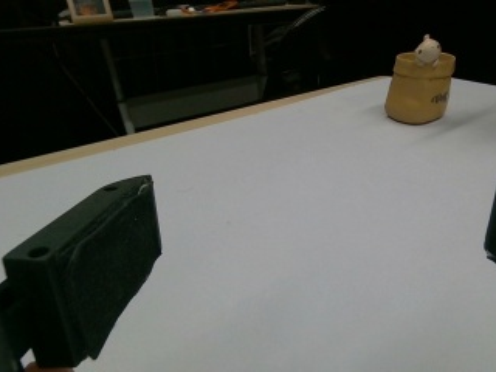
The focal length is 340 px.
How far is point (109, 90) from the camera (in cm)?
162.5
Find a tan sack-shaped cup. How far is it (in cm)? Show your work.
Pixel: (419, 90)
Endpoints: (413, 123), (423, 63)
Size in the image = √((423 − 413)² + (123 − 63)²) = 61 px
Real size ≈ 7.3 cm
Depth = focal length × real size ÷ size in the image = 340 × 7.3 ÷ 61 = 40.7 cm
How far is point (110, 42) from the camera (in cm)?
143.7
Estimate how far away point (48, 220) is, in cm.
28.1
